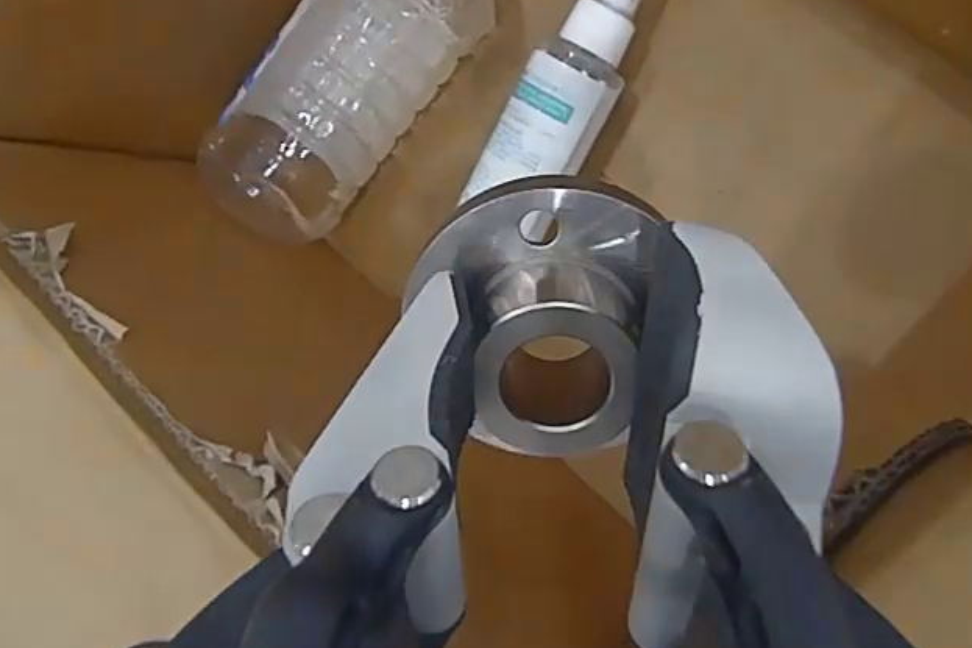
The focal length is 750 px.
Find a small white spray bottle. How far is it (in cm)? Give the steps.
Pixel: (568, 88)
Edge pixels: (527, 61), (614, 104)
Span in the image = √((614 − 527)² + (104 − 61)²) = 97 px
Actual span ≈ 3.8 cm
Depth = focal length × actual span ÷ span in the image = 750 × 3.8 ÷ 97 = 29.4 cm
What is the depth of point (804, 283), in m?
0.297
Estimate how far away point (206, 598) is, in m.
0.196
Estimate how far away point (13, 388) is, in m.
0.219
